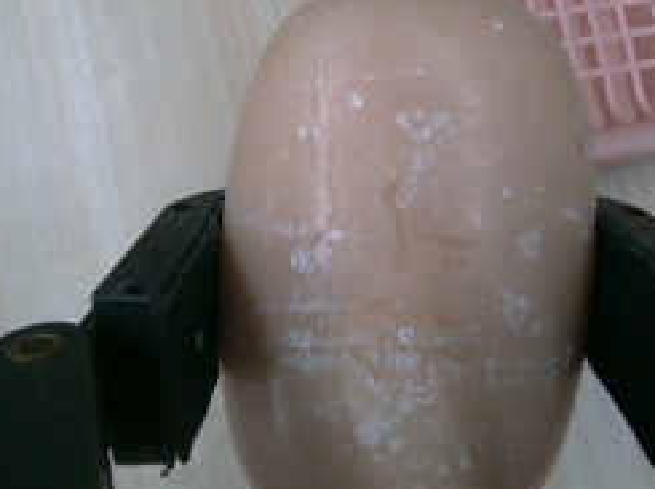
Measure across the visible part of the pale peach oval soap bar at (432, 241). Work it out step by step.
Actual size ≈ 5.0 cm
Edge pixels: (223, 241), (589, 241)
Size in the image = 589 − 223 = 366 px
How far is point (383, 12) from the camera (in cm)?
7.5
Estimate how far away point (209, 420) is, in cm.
17.5
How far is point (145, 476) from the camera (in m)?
0.172
